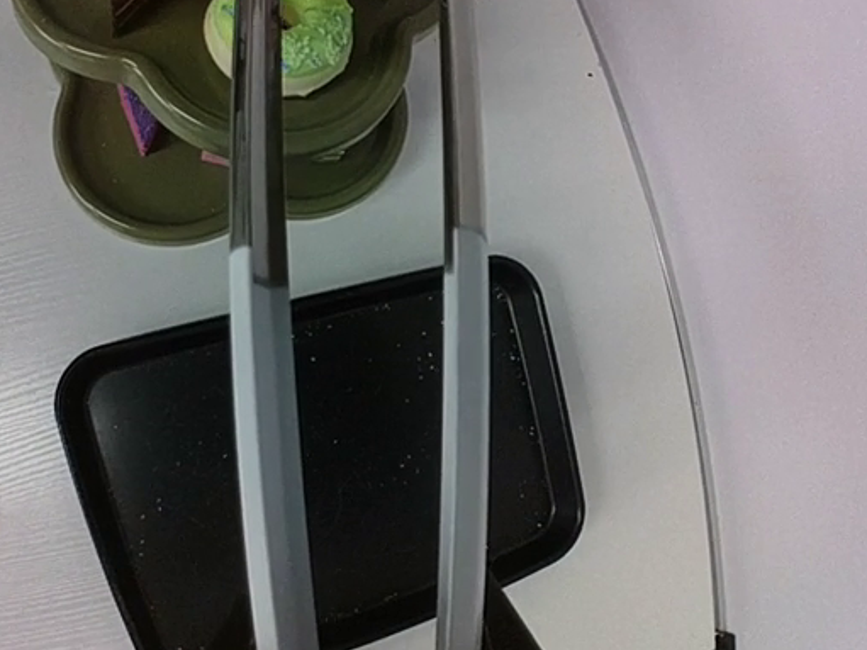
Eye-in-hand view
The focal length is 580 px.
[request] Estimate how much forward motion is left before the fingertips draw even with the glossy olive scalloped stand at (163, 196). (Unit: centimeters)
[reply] Approximately 29.5 centimeters.
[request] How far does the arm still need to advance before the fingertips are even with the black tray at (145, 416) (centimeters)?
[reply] Roughly 22.0 centimeters ahead of the tips.
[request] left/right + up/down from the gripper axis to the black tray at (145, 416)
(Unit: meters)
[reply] It's 0.145 meters to the left and 0.135 meters down in the gripper's frame.
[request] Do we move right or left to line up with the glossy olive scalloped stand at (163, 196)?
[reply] left
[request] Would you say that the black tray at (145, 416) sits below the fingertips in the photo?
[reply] No.
